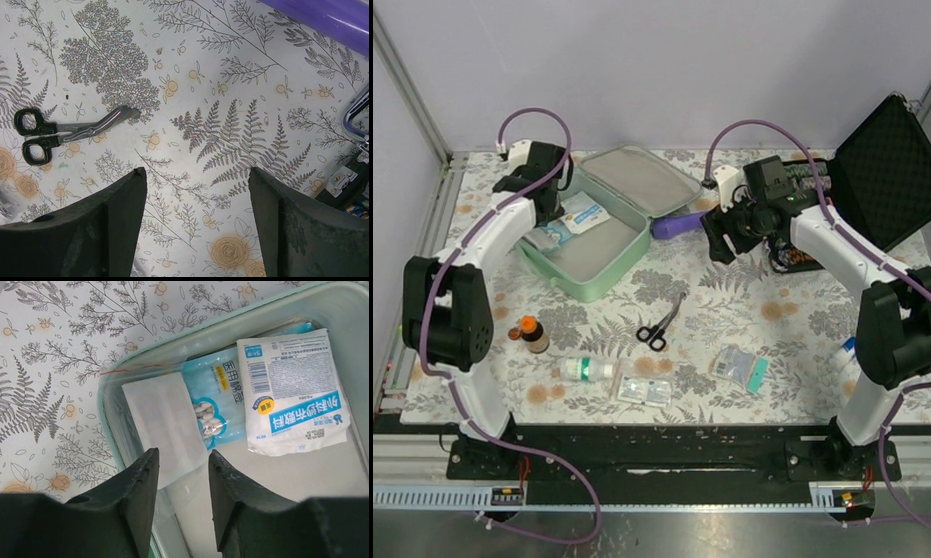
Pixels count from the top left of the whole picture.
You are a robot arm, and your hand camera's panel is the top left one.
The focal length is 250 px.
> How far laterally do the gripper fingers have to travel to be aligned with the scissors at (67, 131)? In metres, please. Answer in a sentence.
Relative to the jaws, the side-to-side position of the scissors at (67, 131) is 0.15m to the left.
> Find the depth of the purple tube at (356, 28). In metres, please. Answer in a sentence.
Seen from the camera, the purple tube at (356, 28) lies at a depth of 0.20m.
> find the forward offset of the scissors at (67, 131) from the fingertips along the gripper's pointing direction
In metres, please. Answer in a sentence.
The remaining forward travel before the fingers are even with the scissors at (67, 131) is 0.10m.
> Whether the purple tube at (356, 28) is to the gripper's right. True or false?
true
